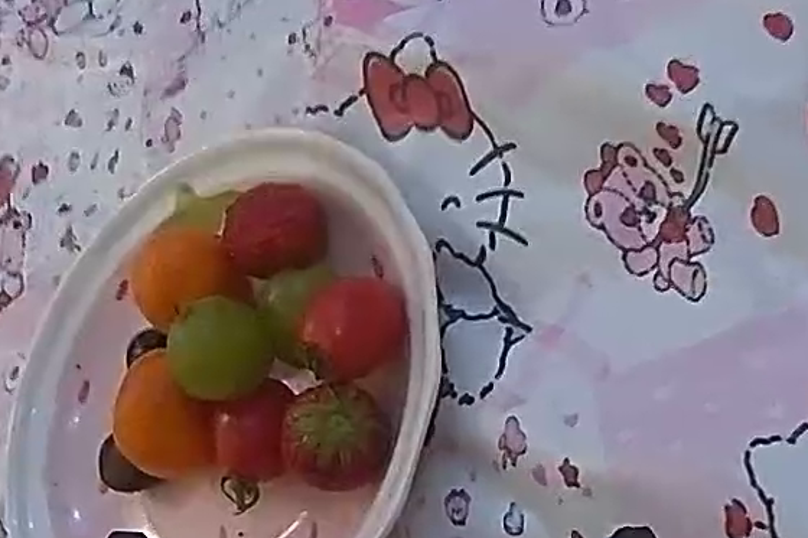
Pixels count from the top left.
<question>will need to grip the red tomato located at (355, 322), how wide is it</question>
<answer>Roughly 30 mm.</answer>
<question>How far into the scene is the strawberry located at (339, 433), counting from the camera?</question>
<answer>Around 246 mm.</answer>
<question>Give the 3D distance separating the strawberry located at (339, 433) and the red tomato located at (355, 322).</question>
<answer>They're about 32 mm apart.</answer>
